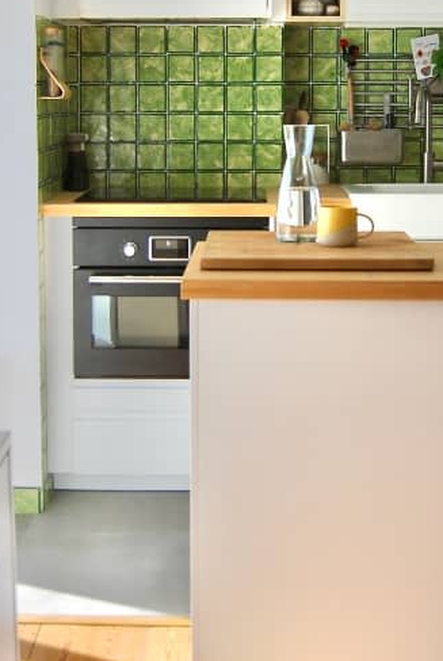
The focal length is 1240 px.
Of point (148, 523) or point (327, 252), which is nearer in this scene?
point (327, 252)

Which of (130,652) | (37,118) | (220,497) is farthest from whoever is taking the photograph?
(37,118)

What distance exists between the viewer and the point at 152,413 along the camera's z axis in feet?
13.5

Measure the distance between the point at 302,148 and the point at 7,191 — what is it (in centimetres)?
148

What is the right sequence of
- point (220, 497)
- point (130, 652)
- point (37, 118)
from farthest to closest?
point (37, 118) → point (130, 652) → point (220, 497)

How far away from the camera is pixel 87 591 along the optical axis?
3343 millimetres

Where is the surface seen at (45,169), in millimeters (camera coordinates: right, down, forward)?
(-571, -521, 4014)

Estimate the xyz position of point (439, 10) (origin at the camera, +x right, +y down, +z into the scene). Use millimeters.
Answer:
(756, -1107, 4198)

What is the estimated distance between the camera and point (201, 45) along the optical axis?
441cm

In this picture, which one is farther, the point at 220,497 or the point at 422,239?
the point at 422,239

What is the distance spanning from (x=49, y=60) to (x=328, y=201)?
1034 millimetres

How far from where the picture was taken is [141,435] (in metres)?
4.12

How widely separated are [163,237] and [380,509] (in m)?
1.69

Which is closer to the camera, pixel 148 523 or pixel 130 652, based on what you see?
pixel 130 652

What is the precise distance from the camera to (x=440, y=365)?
2.43 m

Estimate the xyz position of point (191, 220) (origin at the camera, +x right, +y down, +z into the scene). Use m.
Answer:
(-0.10, -0.36, 3.98)

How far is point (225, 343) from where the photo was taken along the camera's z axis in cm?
242

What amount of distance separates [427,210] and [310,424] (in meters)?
1.76

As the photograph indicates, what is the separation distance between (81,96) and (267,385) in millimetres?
2308

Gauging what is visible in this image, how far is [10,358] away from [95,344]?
28 centimetres

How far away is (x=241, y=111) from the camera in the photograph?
4426 mm

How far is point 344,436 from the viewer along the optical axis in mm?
2463

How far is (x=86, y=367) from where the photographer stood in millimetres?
4058
